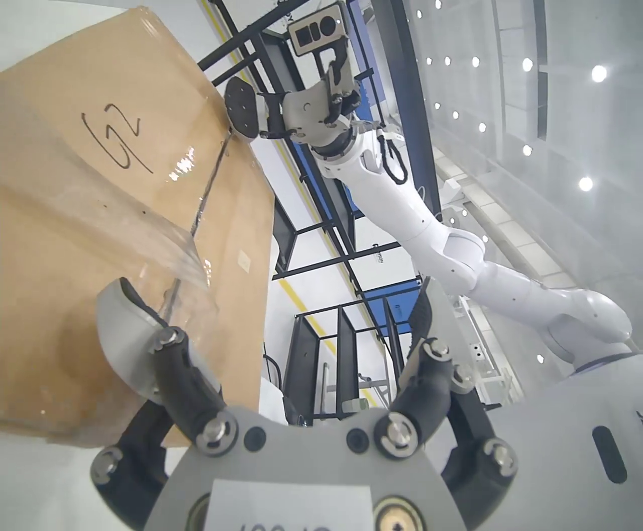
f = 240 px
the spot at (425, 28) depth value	160 in
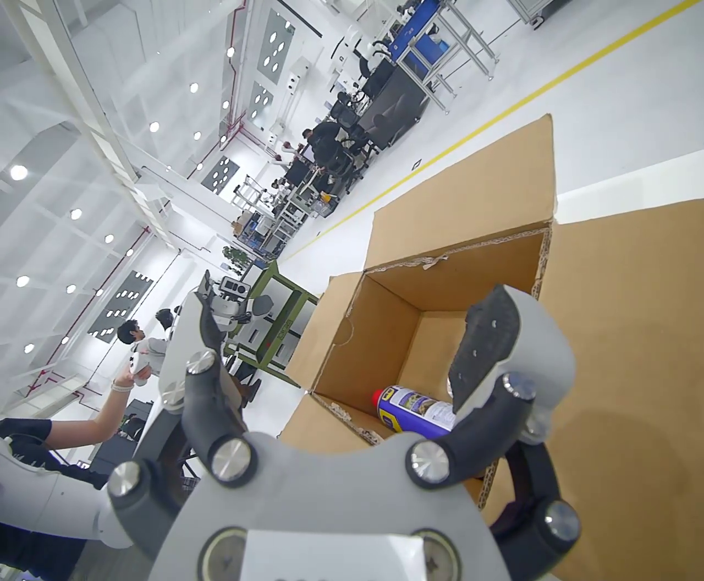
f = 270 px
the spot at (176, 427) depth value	3 in
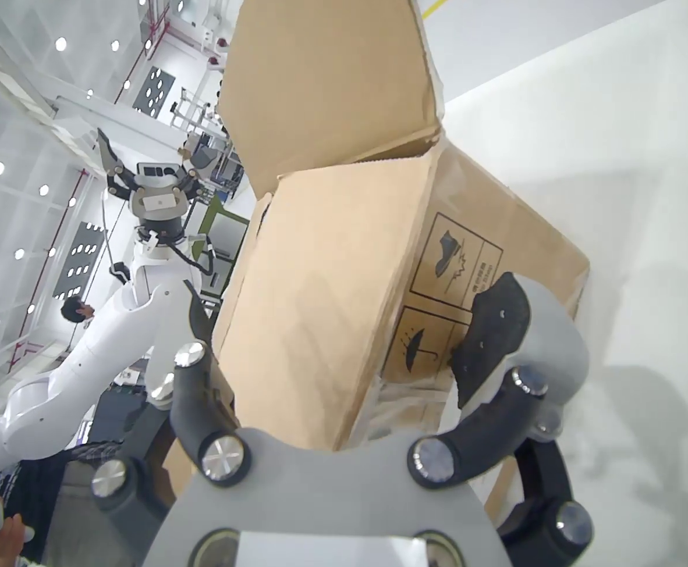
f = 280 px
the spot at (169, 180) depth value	14 in
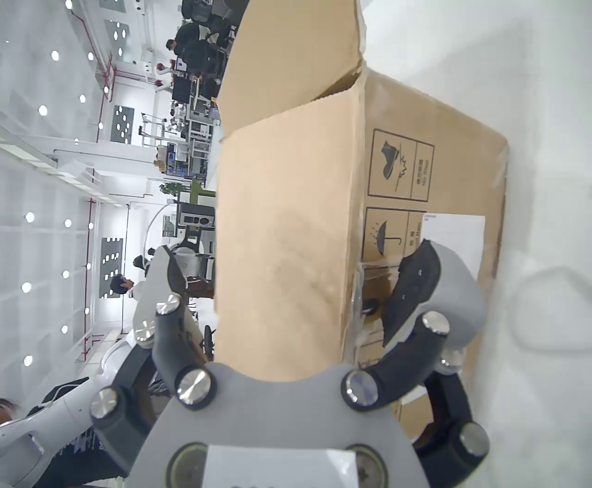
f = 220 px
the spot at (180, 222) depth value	15 in
